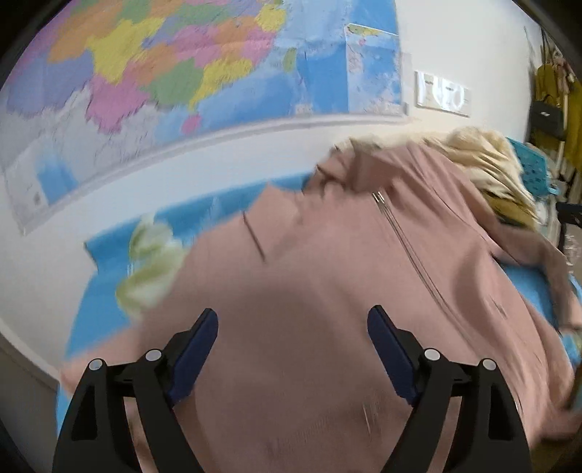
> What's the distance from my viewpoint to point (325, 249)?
27.1 centimetres
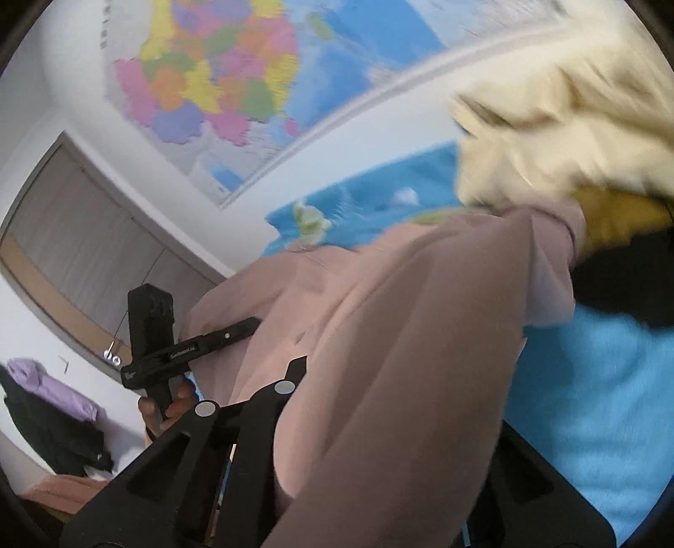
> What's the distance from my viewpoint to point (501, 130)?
15.0 centimetres
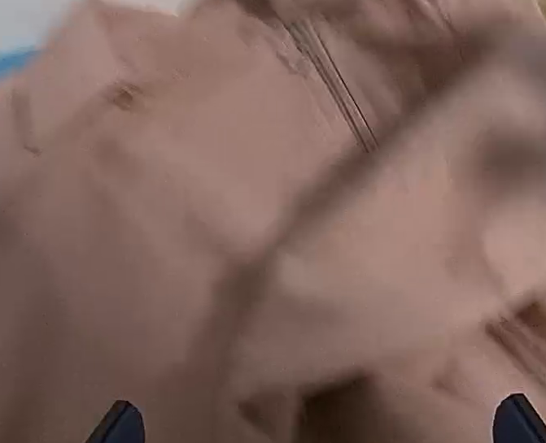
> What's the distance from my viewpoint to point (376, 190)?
24.2 centimetres
